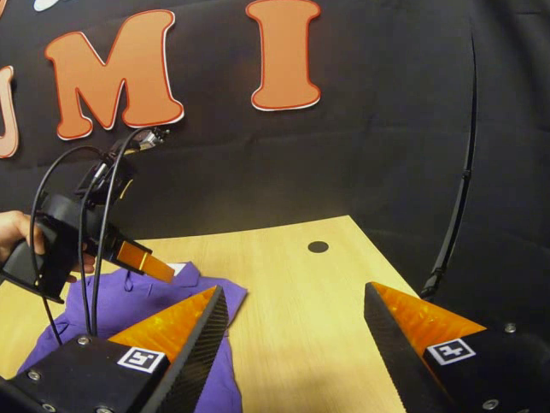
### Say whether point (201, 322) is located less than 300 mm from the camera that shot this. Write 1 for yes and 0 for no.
1

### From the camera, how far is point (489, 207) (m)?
Around 0.638 m.

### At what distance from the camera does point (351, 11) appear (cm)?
Around 45.5 cm.

